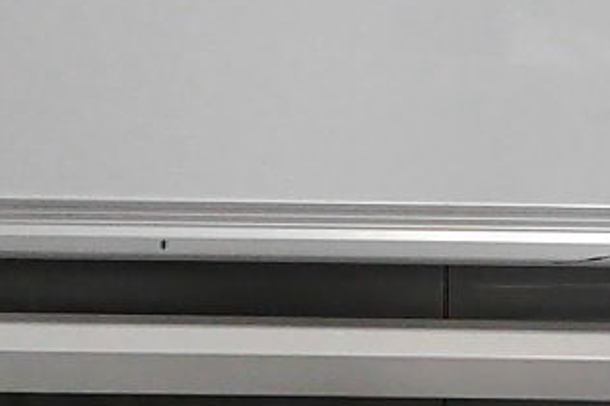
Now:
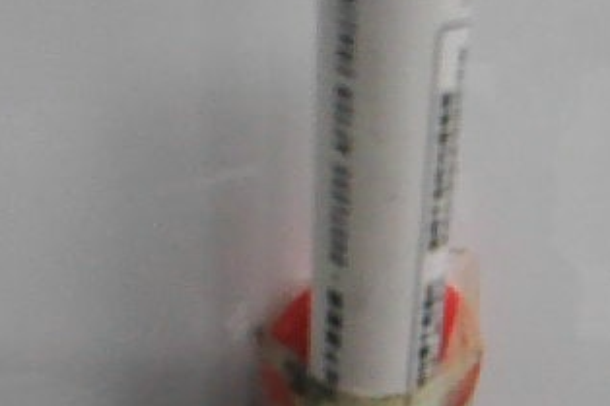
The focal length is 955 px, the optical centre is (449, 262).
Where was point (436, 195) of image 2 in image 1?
out of view
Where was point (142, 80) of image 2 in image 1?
out of view
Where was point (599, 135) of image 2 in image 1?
out of view
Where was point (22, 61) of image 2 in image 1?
out of view
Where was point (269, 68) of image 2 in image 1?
out of view
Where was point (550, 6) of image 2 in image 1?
out of view
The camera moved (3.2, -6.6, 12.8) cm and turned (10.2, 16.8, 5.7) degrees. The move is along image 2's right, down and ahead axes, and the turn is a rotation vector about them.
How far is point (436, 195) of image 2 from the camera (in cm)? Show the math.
Match in image 1: out of view, so can't triangulate
Depth by eye ≈ 9.4 cm
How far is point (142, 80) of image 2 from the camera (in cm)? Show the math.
Match in image 1: out of view, so can't triangulate
Depth by eye ≈ 10.8 cm
